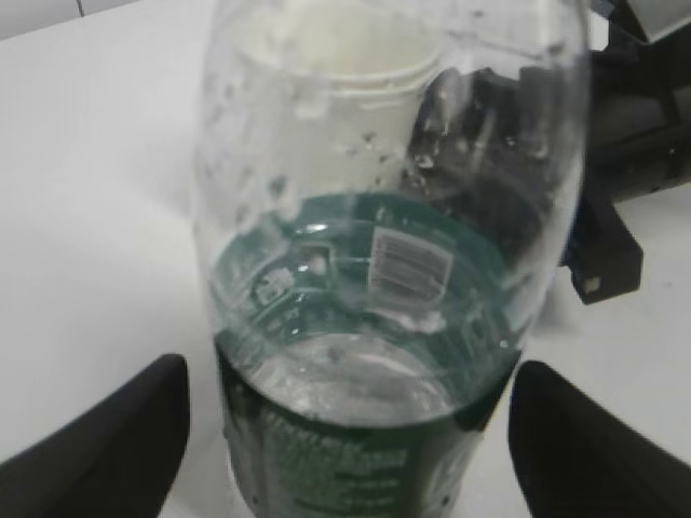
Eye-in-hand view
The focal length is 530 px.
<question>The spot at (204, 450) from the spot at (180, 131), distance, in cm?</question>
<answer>19.1 cm</answer>
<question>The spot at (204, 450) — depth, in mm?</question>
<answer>153 mm</answer>
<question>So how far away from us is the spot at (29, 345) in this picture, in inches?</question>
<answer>7.0 in</answer>
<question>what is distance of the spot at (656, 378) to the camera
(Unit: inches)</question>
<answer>7.3 in</answer>
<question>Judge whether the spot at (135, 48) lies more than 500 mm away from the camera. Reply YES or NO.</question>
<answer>NO</answer>
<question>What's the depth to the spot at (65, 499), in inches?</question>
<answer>2.7 in</answer>
